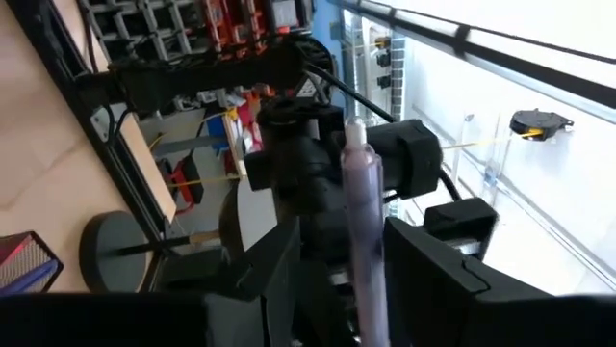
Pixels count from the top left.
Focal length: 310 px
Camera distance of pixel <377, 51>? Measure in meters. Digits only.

4.76

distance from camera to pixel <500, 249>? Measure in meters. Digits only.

3.27

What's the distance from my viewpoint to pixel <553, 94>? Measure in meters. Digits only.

1.35

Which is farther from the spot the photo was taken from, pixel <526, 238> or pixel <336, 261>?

pixel <526, 238>

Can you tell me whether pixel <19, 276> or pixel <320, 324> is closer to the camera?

pixel <320, 324>

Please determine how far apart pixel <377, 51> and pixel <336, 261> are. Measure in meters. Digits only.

5.09

